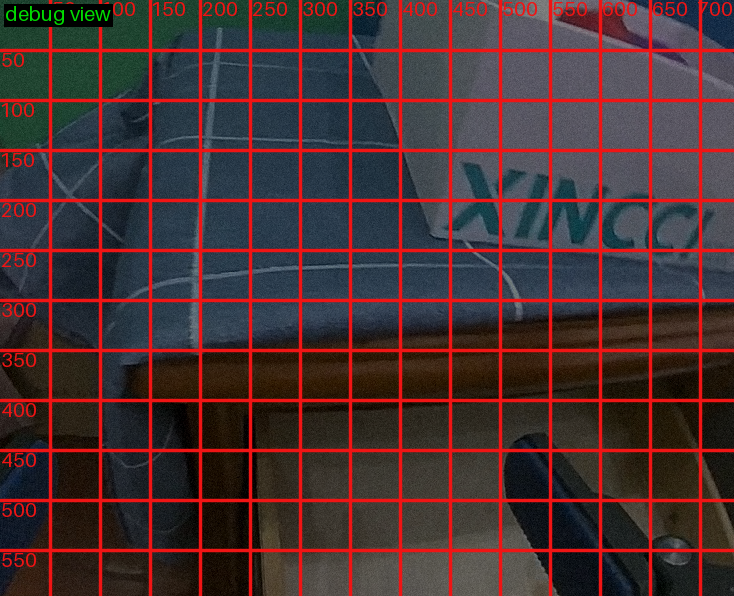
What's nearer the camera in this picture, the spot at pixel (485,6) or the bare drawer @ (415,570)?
spot at pixel (485,6)

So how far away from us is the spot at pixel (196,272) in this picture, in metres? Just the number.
0.205

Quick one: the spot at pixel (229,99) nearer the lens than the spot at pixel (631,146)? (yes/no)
No.

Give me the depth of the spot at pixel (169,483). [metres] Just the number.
0.292

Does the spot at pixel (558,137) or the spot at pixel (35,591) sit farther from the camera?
spot at pixel (35,591)

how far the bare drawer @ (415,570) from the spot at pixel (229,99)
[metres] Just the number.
0.357

